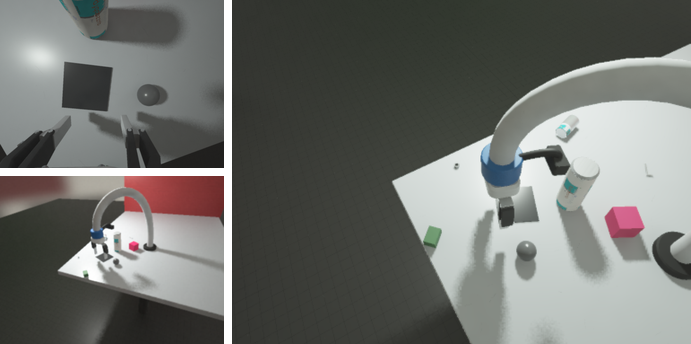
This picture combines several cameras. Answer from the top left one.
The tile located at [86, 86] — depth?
It's roughly 0.189 m from the lens.

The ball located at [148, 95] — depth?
It's roughly 0.161 m from the lens.

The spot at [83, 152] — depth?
It's roughly 0.210 m from the lens.

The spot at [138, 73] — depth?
It's roughly 0.194 m from the lens.

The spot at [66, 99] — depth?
It's roughly 0.190 m from the lens.

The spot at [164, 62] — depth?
It's roughly 0.194 m from the lens.

